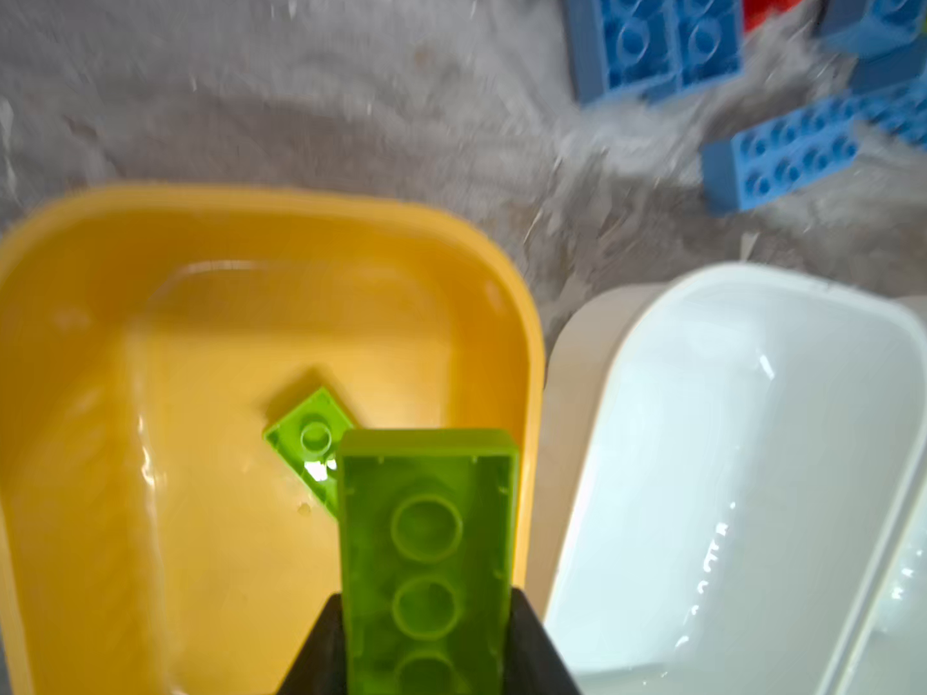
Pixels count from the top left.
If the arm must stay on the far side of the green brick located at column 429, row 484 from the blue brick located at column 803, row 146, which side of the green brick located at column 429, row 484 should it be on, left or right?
left
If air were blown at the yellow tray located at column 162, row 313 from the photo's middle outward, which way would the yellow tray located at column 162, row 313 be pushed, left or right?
left
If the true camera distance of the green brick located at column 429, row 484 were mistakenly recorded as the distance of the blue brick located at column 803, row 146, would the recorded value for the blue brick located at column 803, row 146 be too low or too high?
too low
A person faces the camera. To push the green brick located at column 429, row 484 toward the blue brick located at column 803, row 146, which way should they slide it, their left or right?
left
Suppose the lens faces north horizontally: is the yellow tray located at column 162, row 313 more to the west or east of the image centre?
west
